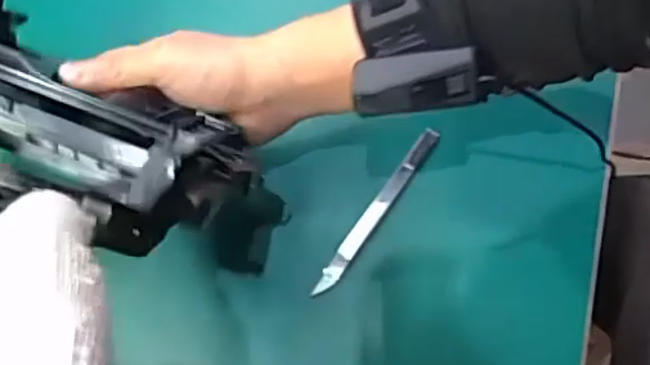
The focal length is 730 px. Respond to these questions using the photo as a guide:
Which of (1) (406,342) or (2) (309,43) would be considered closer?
(2) (309,43)

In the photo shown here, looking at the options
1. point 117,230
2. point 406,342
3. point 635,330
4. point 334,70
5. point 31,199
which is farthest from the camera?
point 635,330

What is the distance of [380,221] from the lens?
19.99 inches

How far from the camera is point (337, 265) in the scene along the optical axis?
0.501 m

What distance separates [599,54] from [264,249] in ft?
0.849

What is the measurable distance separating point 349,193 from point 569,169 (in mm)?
161

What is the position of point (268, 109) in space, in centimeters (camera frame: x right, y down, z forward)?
(-3.5, -4.5, 45.7)

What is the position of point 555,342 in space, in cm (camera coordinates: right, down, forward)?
(15.9, 11.1, 49.1)

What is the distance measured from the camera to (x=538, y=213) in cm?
50.8

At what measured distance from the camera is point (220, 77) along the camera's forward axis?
432mm

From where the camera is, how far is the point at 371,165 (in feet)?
1.746

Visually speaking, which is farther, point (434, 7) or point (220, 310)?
point (220, 310)

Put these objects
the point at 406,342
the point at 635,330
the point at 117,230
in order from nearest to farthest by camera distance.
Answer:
1. the point at 117,230
2. the point at 406,342
3. the point at 635,330

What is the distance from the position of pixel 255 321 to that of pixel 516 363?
18.1 centimetres

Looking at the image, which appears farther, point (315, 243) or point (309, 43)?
point (315, 243)

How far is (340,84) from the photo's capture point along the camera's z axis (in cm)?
44.0

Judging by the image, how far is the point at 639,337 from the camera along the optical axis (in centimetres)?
57.3

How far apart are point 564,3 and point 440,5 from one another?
0.228 feet

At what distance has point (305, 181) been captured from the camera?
53.2 centimetres

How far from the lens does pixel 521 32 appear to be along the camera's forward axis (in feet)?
1.363

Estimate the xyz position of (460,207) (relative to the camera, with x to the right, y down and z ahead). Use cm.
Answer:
(9.6, 1.8, 51.3)

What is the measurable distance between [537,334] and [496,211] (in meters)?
0.090

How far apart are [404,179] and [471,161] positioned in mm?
52
